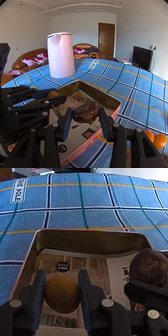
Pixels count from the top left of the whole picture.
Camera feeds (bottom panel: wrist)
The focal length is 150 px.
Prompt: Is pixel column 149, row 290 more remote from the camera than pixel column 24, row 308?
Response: yep

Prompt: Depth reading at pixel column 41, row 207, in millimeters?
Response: 324 mm

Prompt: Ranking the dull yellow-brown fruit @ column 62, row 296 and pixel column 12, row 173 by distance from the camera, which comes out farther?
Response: pixel column 12, row 173

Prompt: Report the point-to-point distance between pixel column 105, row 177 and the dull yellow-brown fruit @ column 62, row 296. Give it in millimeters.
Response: 380 mm

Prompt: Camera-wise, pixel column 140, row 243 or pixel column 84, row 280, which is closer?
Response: pixel column 84, row 280

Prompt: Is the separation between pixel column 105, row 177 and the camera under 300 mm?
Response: nope

